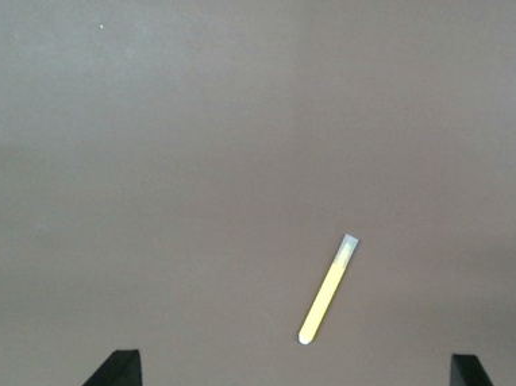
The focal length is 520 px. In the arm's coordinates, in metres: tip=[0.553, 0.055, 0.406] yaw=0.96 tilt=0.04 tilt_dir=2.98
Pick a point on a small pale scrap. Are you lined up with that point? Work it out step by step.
Small pale scrap: at (339, 263)
Where the gripper would land: (328, 198)
Error right in the image ~ 0.012 m
Error up in the image ~ -0.072 m
Image right, in the arm's axes = (cos(yaw), sin(yaw)) = (cos(0.96), sin(0.96)) = (0.574, 0.819)
Image up, in the arm's axes = (-sin(yaw), cos(yaw)) = (-0.819, 0.574)
Move = error right * image right + error up * image up = 0.012 * (0.574, 0.819) + (-0.072) * (-0.819, 0.574) = (0.066, -0.032) m
Target = tip + move = (0.553, 0.055) + (0.066, -0.032) = (0.619, 0.023) m
Length of the move = sqrt(0.066**2 + (-0.032)**2) = 0.073 m
Lined up (within 0.02 m)? 0.073 >= 0.02, so no
